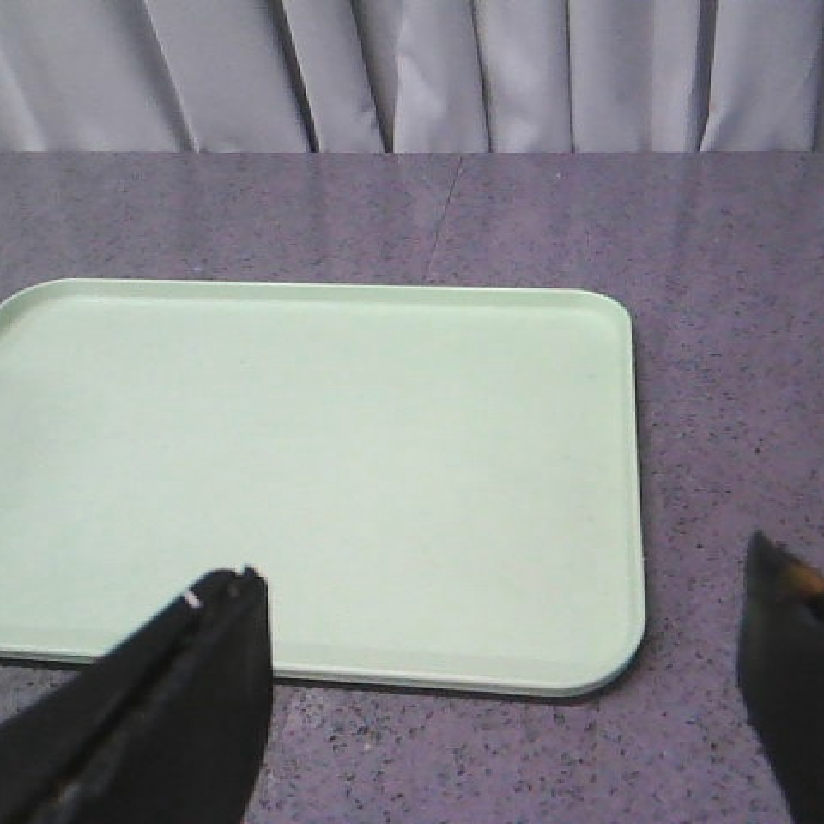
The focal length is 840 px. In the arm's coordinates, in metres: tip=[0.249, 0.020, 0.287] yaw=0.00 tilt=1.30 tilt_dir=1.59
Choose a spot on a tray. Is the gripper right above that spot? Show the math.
Tray: pixel (412, 454)
Where the gripper would land: below the image
Error right in the image ≈ -0.051 m
Error up in the image ≈ 0.231 m
Image right, in the arm's axes = (cos(yaw), sin(yaw)) = (cos(0.00), sin(0.00)) = (1.000, 0.000)
Image up, in the arm's axes = (-sin(yaw), cos(yaw)) = (0.000, 1.000)
Move = error right × image right + error up × image up = -0.051 × (1.000, 0.000) + 0.231 × (0.000, 1.000) = (-0.051, 0.231) m
New position = tip + move = (0.249, 0.020) + (-0.051, 0.231) = (0.198, 0.251) m
Distance to move = √((-0.051)² + 0.231²) = 0.237 m
Lined up (within 0.02 m)? 0.237 ≥ 0.02, so no
